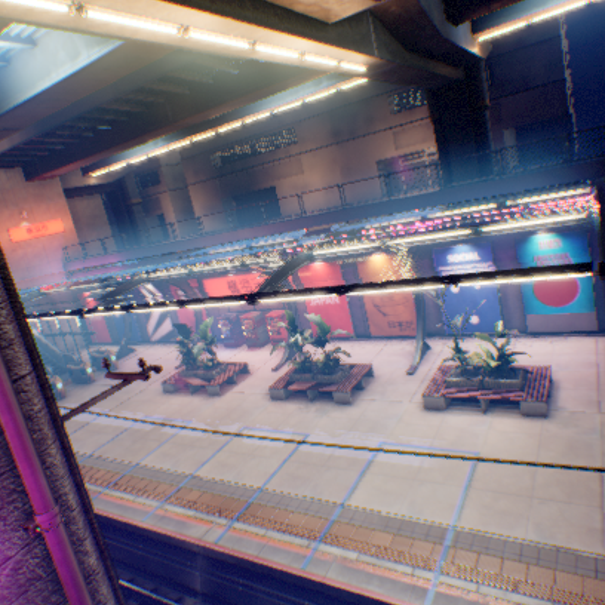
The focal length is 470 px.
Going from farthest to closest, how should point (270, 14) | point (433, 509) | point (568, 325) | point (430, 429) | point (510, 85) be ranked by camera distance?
point (510, 85) > point (568, 325) > point (430, 429) > point (433, 509) > point (270, 14)

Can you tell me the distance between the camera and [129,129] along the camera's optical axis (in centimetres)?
2862

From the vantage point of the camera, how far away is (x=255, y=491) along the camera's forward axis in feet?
49.6

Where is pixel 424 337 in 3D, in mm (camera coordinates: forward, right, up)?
(24409, 6084, -1708)

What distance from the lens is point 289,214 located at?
49841 mm

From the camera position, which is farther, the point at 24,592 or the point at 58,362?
the point at 58,362

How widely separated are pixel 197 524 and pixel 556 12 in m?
26.3

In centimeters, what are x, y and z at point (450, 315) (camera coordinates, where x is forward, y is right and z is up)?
(2340, 704, -56)

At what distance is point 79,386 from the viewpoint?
29.1 metres

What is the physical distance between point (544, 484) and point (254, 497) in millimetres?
8140

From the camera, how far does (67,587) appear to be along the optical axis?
4.75m

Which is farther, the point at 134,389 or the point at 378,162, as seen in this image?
the point at 378,162

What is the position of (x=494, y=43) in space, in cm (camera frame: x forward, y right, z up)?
(3659, 1453, 1980)

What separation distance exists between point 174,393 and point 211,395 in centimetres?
258

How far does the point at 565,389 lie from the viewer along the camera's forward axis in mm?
17194

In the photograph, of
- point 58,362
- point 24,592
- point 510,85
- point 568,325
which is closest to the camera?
point 24,592

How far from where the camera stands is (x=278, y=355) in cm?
2684

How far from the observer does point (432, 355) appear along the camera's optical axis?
2238 cm

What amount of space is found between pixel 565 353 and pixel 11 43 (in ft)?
74.5

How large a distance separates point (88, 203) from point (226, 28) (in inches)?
1504

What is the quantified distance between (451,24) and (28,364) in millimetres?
21639

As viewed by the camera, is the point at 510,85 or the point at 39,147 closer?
the point at 39,147

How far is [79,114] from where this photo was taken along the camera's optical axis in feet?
83.8
